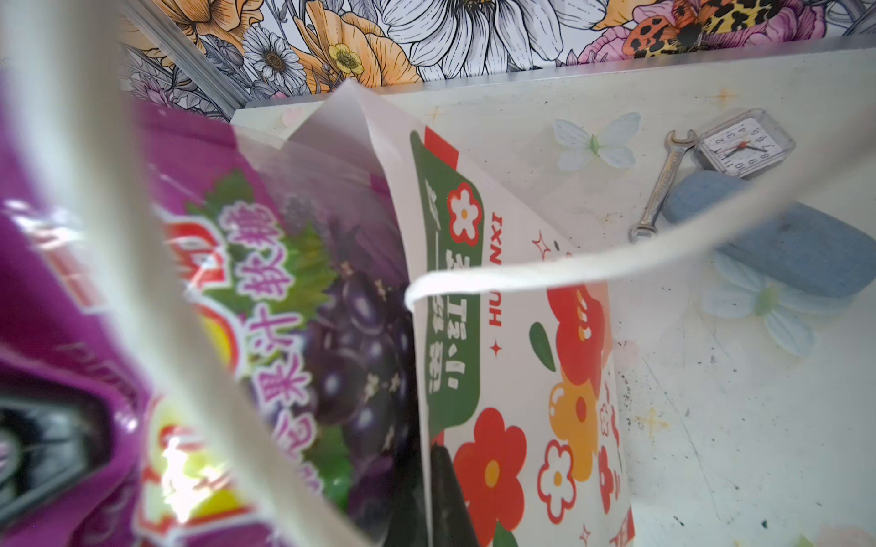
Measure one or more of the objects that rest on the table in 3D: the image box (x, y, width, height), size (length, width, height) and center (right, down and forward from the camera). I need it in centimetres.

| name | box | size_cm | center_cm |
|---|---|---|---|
| square clock | [696, 109, 99, 69] | [6.7, 5.7, 3.2] | [31.9, -12.1, 34.6] |

